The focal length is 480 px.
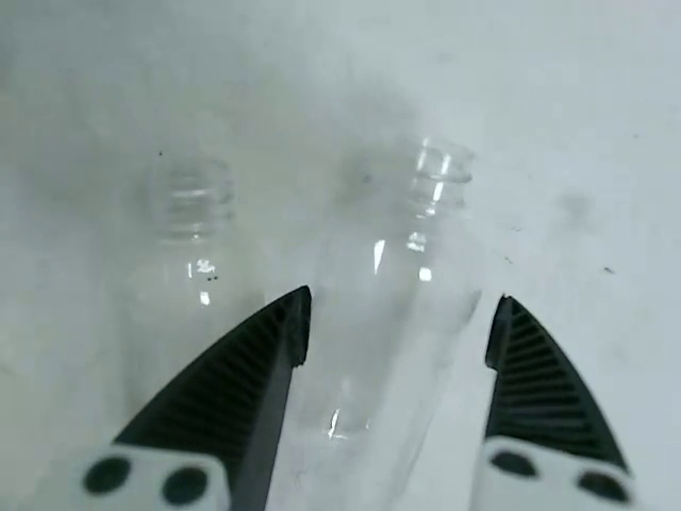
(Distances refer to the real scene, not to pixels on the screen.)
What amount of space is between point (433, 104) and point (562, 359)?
7.2 cm

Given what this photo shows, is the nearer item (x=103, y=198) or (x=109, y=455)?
(x=109, y=455)

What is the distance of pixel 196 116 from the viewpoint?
0.130 meters

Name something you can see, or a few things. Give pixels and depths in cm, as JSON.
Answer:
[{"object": "topless bottle", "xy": [404, 256], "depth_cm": 14.4}]

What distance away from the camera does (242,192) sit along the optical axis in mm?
138

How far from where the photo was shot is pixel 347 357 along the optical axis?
0.156 m

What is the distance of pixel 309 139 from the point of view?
0.435 feet

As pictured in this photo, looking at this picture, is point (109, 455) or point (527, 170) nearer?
point (109, 455)

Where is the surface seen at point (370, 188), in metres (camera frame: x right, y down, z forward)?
(0.006, -0.019, 0.137)

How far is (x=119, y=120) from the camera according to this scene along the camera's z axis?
0.428 ft

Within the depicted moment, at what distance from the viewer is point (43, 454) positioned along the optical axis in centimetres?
17.1

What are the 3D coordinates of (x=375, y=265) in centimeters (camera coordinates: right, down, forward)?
(0.8, 0.3, 14.5)

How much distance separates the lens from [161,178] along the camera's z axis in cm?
13.6

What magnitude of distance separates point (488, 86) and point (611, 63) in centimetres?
3.2

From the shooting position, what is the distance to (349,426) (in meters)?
0.167

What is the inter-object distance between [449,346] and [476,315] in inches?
0.53

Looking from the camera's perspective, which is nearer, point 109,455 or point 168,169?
point 109,455
